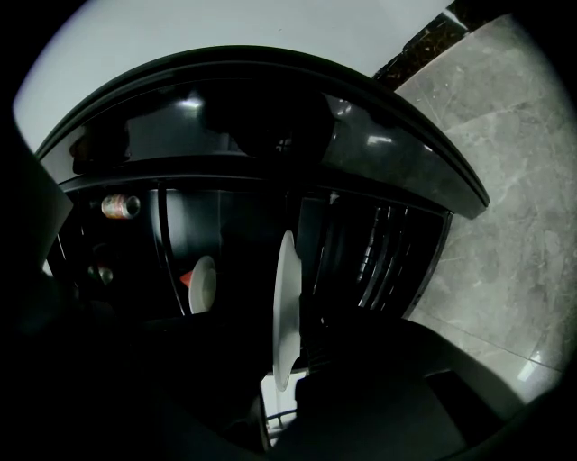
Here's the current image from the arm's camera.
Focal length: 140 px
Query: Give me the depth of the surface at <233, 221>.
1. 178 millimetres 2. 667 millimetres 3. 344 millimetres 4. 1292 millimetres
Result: 3.
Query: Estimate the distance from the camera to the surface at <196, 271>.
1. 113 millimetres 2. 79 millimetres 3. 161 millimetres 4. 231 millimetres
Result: 4.
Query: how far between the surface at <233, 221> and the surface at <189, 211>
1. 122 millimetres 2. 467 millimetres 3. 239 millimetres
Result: 1.
